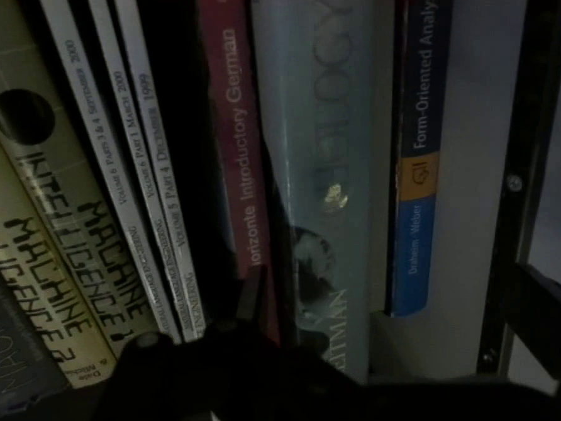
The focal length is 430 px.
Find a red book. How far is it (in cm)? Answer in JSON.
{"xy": [223, 18], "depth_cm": 15.4}
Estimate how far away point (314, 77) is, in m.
0.156
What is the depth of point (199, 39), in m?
0.158
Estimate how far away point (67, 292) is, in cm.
22.2
